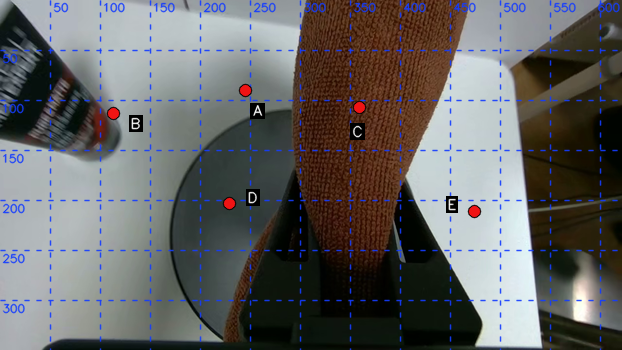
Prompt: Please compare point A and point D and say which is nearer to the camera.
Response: point D

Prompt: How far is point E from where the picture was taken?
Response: 347 millimeters

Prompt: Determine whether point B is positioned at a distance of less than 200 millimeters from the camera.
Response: no

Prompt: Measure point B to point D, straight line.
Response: 145 millimeters

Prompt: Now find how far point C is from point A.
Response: 275 millimeters

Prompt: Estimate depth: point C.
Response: 82 millimeters

